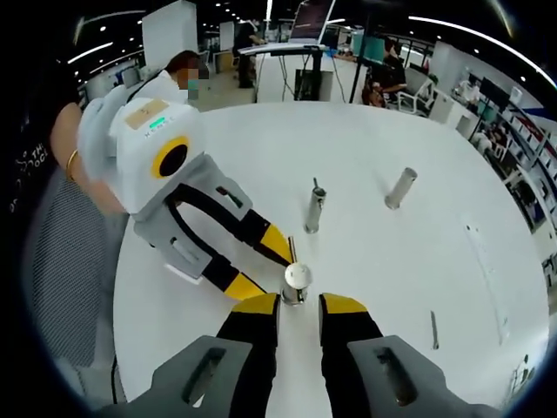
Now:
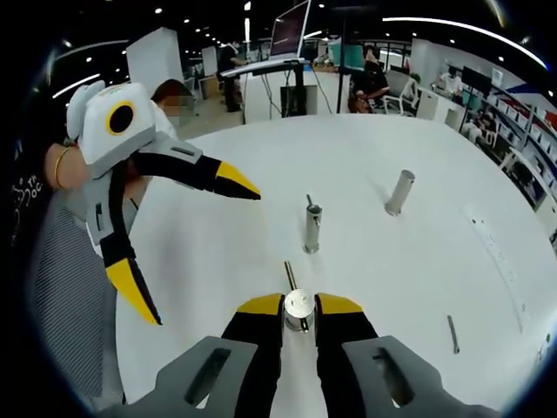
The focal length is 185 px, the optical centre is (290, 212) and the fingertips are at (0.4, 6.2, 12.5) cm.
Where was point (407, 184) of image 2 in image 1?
[408, 181]
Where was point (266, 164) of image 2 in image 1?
[276, 144]
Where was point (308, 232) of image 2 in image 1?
[311, 213]
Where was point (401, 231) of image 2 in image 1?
[398, 225]
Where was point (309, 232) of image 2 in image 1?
[312, 212]
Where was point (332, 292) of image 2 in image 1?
[330, 279]
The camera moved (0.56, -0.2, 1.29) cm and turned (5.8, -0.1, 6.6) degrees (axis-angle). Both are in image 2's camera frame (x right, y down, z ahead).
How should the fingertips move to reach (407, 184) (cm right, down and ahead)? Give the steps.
In image 1: (408, 181)
Lens distortion: too large to triangulate
Depth ≈ 19.2 cm
Right of the camera ≈ 14.3 cm
Down from the camera ≈ -3.4 cm
Offset = (right, down, depth) - fingertips = (14.3, -3.4, 19.2) - (0.4, 6.2, 12.5) = (13.9, -9.6, 6.7) cm
Between the fingers? no
